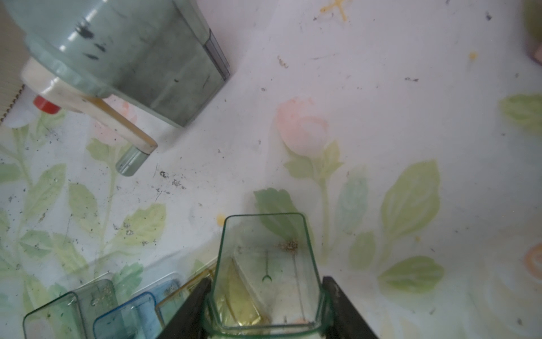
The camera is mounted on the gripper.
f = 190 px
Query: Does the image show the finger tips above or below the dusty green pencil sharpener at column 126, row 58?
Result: In the image, the finger tips are below the dusty green pencil sharpener at column 126, row 58.
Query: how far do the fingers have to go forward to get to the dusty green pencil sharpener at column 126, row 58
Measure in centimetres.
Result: The remaining forward travel before the fingers are even with the dusty green pencil sharpener at column 126, row 58 is 3.5cm.
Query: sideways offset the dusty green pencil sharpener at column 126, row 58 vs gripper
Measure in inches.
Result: I need to move sideways to line up with the dusty green pencil sharpener at column 126, row 58, and the move is 2.5in to the left.
